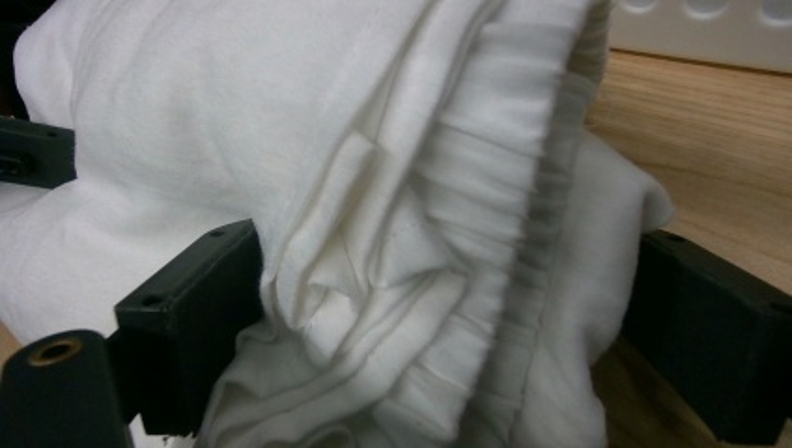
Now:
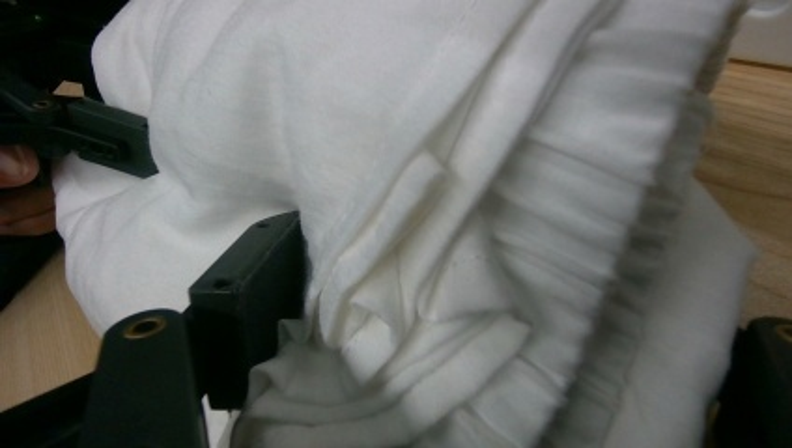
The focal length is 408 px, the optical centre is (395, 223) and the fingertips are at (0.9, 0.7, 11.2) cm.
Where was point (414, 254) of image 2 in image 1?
[357, 232]
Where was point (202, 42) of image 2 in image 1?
[131, 42]
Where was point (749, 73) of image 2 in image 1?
[636, 62]
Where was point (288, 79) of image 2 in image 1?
[217, 74]
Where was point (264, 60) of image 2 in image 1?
[191, 59]
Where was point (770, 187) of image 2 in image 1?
[655, 158]
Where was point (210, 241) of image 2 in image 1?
[146, 244]
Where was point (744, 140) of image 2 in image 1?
[634, 120]
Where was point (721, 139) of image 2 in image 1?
[617, 119]
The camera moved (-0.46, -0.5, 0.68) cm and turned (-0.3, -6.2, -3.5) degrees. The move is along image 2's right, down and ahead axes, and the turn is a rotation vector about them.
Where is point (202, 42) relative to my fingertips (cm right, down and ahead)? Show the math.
In image 1: (131, 42)
Lens distortion: small
With the camera's turn undone = (131, 42) rotated by (0.3, 6.2, 3.5) degrees = (200, 37)
Shift in y = 37 − 42 = -5 px, too small to triangulate
Depth ≈ 10.1 cm
Right of the camera = (x − centre x) × depth / focal length = (202 − 395) × 10.1 / 408 = -4.8 cm
Down from the camera = (y − centre y) × depth / focal length = (42 − 223) × 10.1 / 408 = -4.5 cm
Offset = (right, down, depth) − fingertips = (-4.8, -4.5, 10.1) − (0.9, 0.7, 11.2) = (-5.7, -5.2, -1.1) cm
Is that point where the fingertips would close? no
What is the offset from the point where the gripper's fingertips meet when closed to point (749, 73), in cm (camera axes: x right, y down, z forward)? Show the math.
In image 1: (636, 62)
Lens distortion: small
With the camera's turn undone = (636, 62) rotated by (0.3, 6.2, 3.5) degrees = (711, 65)
Shift in x = 711 − 749 = -38 px
Pixels from centre = 711 − 395 = 316 px
Depth = (focal length × move right − pixels from centre × move ahead) / shift = (408 × (-0.46) − 316 × 0.68) / (-38) = (-187.68 − 214.88) / (-38) = -402.56 / (-38) = 10.6 cm
Right of the camera = (x − centre x) × depth / focal length = (749 − 395) × 10.6 / 408 = 9.2 cm
Down from the camera = (y − centre y) × depth / focal length = (73 − 223) × 10.6 / 408 = -3.9 cm
Offset = (right, down, depth) − fingertips = (9.2, -3.9, 10.6) − (0.9, 0.7, 11.2) = (8.3, -4.6, -0.6) cm
Is that point where the fingertips would close? no
